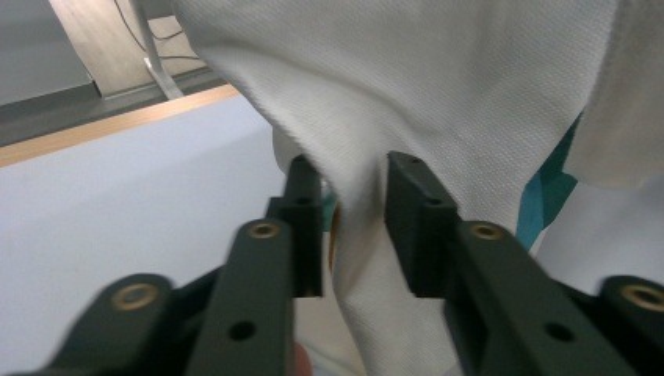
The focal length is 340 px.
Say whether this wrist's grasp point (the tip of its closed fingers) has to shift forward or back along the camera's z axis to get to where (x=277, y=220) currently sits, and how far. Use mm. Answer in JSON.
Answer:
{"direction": "back", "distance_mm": 27}

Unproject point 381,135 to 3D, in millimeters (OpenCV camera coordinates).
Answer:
(19, -21, 133)

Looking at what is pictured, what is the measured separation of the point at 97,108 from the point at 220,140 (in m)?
1.421

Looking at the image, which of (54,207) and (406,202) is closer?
(406,202)

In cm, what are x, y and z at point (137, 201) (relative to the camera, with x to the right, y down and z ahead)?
(-17.5, 1.2, 30.3)

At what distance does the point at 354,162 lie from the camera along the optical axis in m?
0.118

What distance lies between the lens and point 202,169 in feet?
1.103

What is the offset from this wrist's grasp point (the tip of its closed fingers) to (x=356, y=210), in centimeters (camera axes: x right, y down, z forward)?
(0.4, 1.3, 1.4)

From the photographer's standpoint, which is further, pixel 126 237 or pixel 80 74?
pixel 80 74

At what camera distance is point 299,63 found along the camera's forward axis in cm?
11.1

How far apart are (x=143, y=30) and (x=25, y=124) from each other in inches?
23.82

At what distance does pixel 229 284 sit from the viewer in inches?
2.43

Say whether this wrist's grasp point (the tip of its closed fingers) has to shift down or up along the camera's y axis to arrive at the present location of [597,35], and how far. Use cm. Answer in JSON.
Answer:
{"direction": "up", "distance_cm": 4.4}

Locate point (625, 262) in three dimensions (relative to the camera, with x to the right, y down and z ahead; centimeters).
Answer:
(26.2, 6.6, 30.1)

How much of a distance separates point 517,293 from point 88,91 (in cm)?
185.7

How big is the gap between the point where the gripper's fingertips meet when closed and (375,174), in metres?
0.026

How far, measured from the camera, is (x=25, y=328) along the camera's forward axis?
0.222 meters

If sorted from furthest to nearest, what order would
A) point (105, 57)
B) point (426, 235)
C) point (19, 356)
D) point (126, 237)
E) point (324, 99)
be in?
1. point (105, 57)
2. point (126, 237)
3. point (19, 356)
4. point (324, 99)
5. point (426, 235)

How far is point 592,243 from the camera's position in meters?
0.310

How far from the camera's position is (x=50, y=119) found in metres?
1.361

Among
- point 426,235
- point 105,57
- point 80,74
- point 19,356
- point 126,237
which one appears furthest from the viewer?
point 105,57

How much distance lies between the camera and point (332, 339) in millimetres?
228

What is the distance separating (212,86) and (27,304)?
1596 mm

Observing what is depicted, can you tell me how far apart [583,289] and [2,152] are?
1.860 feet

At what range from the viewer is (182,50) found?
188.4cm

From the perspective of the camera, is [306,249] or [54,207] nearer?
[306,249]

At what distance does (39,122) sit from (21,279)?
1.486 metres
